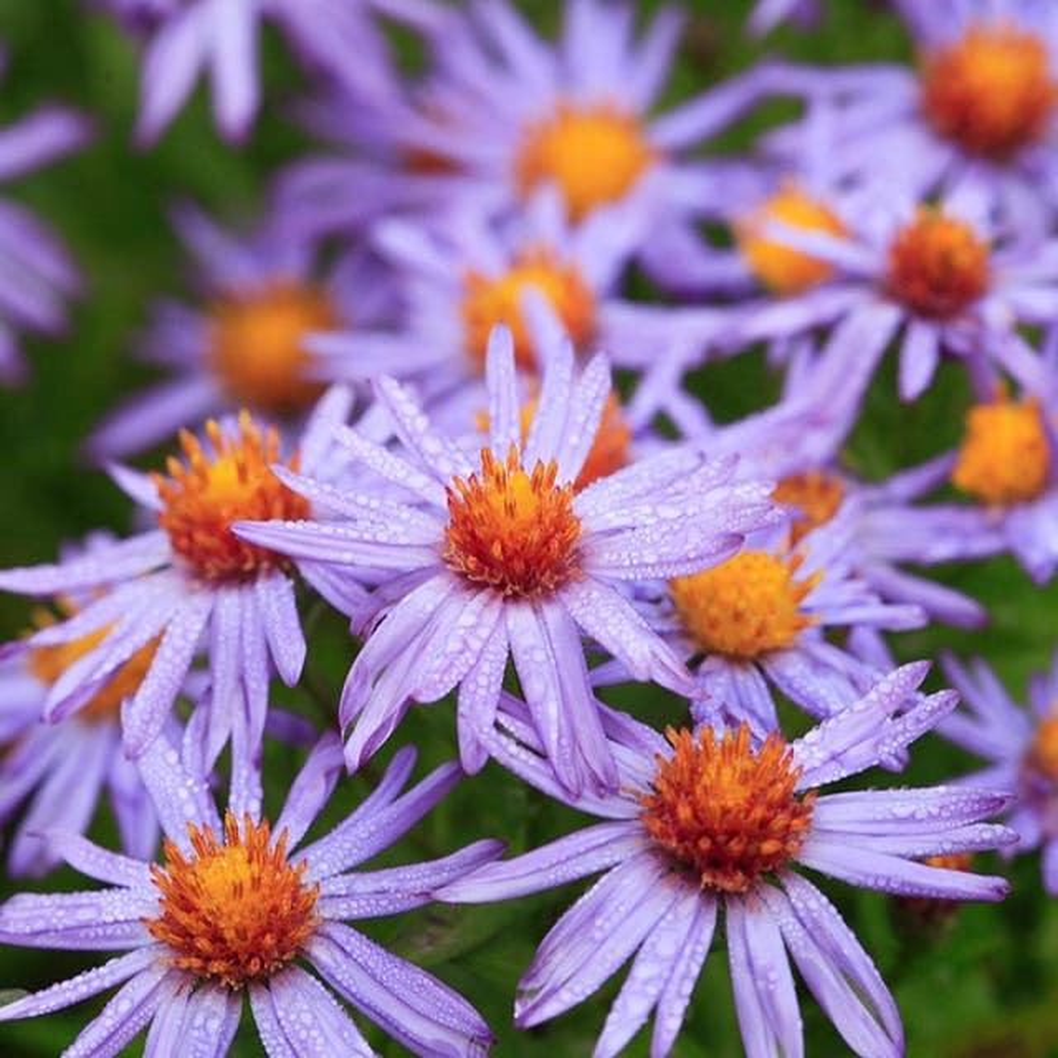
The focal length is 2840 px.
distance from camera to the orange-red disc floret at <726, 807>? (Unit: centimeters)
20.1 centimeters
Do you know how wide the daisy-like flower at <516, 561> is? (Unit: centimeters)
3.4 centimeters
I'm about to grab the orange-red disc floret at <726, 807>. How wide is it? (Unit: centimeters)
1.1 centimeters
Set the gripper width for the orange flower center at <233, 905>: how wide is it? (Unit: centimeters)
1.2 centimeters
